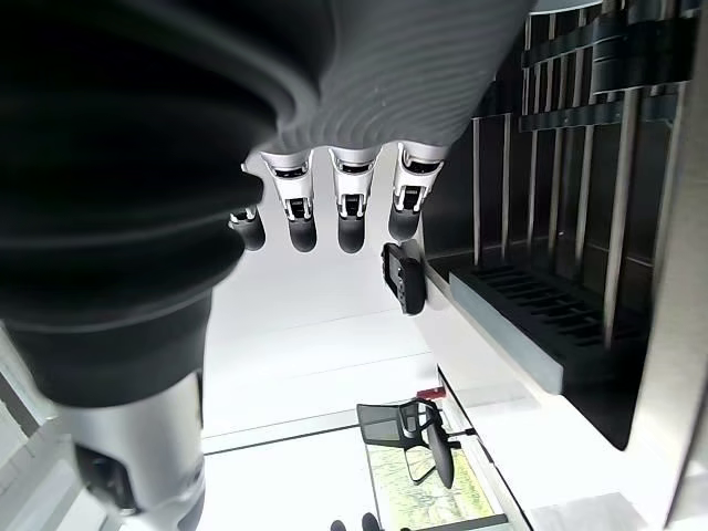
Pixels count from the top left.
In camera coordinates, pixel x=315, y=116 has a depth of 85 millimeters.
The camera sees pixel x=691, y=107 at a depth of 81 millimeters.
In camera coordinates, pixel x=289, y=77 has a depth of 63 millimeters.
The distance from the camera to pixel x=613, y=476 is 182 millimeters.
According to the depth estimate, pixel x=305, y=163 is 160 millimeters from the camera.
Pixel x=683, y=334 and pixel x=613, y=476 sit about 97 millimeters from each other.
